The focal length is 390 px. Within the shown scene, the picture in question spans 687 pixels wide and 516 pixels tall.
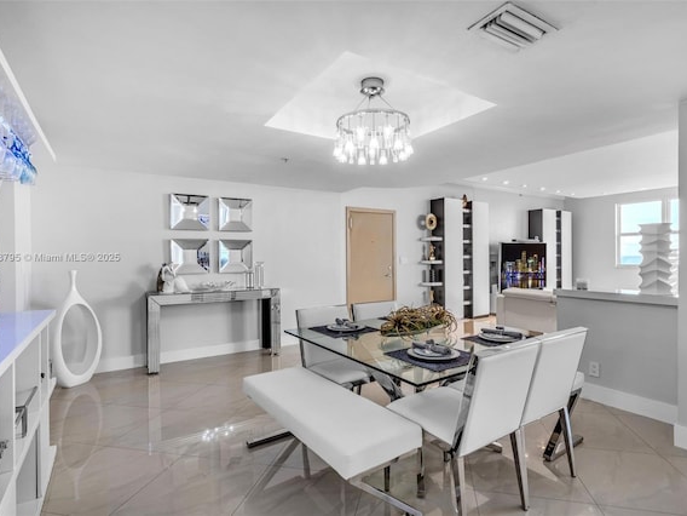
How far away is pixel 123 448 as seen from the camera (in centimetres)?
256

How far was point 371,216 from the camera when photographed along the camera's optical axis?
608 centimetres

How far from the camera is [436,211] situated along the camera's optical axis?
264 inches

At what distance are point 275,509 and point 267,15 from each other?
7.22 feet

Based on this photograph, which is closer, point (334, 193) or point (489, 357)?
point (489, 357)

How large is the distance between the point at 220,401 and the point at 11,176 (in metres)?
2.18

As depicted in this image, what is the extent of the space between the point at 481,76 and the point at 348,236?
3930 mm

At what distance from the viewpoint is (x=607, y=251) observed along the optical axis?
8.11 metres

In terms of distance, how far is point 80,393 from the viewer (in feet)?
11.8

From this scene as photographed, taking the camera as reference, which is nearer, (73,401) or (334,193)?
(73,401)

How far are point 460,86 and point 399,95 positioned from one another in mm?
760

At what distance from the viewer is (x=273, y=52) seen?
69.7 inches

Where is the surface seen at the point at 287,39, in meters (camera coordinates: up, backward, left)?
(0.92, -1.66, 0.24)

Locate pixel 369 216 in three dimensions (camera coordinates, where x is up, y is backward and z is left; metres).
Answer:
(0.65, -6.06, -0.41)

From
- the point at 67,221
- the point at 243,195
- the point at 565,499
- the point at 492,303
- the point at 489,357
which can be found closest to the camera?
the point at 489,357

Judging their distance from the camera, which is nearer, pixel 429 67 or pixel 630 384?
pixel 429 67

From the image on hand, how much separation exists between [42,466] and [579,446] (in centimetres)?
313

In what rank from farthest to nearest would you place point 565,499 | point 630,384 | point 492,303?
point 492,303 > point 630,384 > point 565,499

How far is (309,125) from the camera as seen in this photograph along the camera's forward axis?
9.95ft

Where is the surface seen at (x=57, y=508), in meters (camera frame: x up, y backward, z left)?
(-1.25, -1.98, 1.43)

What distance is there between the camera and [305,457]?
2.42m

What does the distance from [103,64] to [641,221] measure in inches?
367

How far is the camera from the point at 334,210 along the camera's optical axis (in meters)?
5.69
